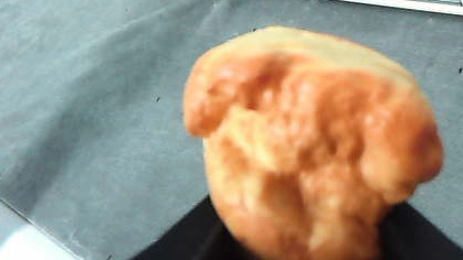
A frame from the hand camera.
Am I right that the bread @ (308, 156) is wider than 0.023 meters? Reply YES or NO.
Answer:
YES
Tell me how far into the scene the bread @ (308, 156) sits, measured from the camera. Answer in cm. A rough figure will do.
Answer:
roughly 8 centimeters
